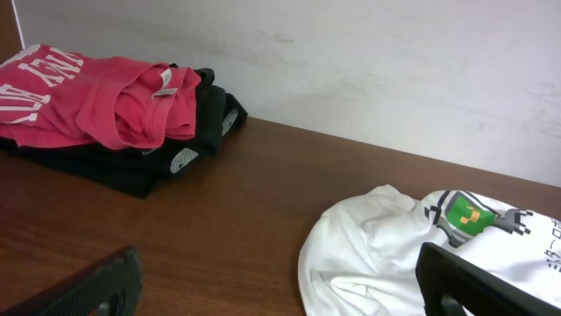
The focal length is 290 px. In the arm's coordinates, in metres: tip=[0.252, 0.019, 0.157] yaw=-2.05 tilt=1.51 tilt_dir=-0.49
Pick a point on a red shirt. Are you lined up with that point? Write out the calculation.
Red shirt: at (96, 96)
Going straight down, the gripper lands: below the image
Gap right in the image: about -0.202 m
Gap up in the image: about 0.249 m
Image right, in the arm's axes = (cos(yaw), sin(yaw)) = (cos(-2.05), sin(-2.05)) = (-0.461, -0.887)
Image up, in the arm's axes = (-sin(yaw), cos(yaw)) = (0.887, -0.461)
Move = gap right * image right + gap up * image up = -0.202 * (-0.461, -0.887) + 0.249 * (0.887, -0.461) = (0.314, 0.064) m
Goal = tip + move = (0.252, 0.019) + (0.314, 0.064) = (0.566, 0.083) m
Distance to move = sqrt(0.314^2 + 0.064^2) = 0.320 m
Lined up (within 0.02 m)? 0.320 >= 0.02, so no
